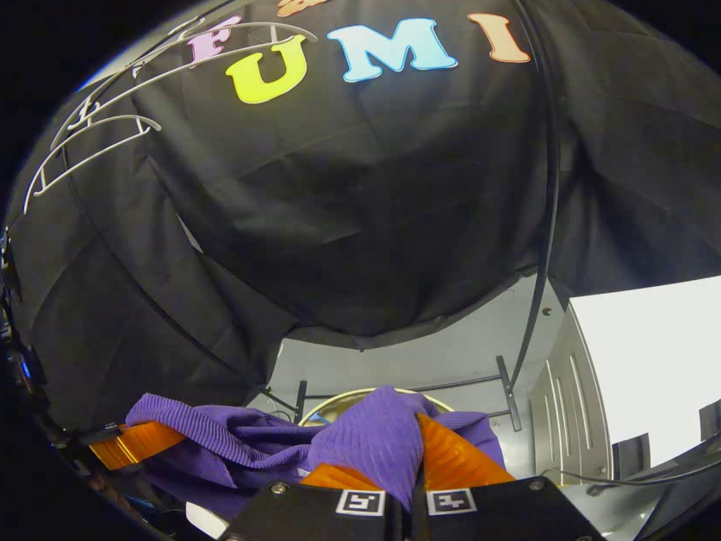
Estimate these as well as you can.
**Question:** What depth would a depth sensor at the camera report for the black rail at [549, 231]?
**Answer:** ~32.7 cm

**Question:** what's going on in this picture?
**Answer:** a gripper with orange fingers is holding a bunched-up purple ribbed garment in front of a black fabric backdrop decorated with colorful letters.

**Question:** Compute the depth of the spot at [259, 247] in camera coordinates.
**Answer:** ~101.8 cm

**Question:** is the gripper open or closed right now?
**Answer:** it looks mostly closed, with its orange fingers pinching the purple fabric.

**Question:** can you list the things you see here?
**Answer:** there's a purple garment, a gripper with orange fingers, a black cloth backdrop, colorful letters, curved white rails, a black rack frame and a white and grey boxy object.

